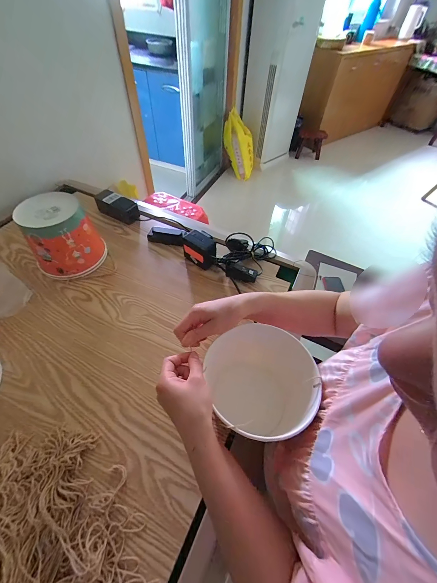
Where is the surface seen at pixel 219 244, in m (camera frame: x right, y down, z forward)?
(0.002, -0.133, 0.701)

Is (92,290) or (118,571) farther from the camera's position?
(92,290)

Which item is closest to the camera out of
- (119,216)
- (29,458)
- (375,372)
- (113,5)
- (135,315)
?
(375,372)

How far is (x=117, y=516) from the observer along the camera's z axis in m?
0.35

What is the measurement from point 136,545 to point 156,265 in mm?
516

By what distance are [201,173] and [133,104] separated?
98.9 cm

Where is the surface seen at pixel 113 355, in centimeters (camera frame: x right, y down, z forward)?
(-20.9, 12.6, 49.5)

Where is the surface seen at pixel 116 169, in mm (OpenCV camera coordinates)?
(-540, -643, 1314)

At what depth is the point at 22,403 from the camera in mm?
433

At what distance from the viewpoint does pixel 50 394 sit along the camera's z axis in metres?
0.45

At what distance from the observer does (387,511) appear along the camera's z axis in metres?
0.20

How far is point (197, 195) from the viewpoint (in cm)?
218.0

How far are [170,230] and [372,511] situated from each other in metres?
0.64

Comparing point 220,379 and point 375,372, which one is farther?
point 220,379

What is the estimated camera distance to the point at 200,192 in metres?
2.17

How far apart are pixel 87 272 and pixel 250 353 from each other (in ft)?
1.43

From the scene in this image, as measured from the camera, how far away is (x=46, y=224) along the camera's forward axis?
510mm

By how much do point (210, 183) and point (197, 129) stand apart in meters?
0.43

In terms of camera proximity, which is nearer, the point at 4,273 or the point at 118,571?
the point at 118,571

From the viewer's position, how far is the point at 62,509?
33.4cm

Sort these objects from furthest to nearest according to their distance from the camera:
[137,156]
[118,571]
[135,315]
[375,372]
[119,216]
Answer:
[137,156]
[119,216]
[135,315]
[118,571]
[375,372]

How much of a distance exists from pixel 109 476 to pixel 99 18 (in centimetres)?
142.9

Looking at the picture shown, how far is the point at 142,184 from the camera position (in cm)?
141.0
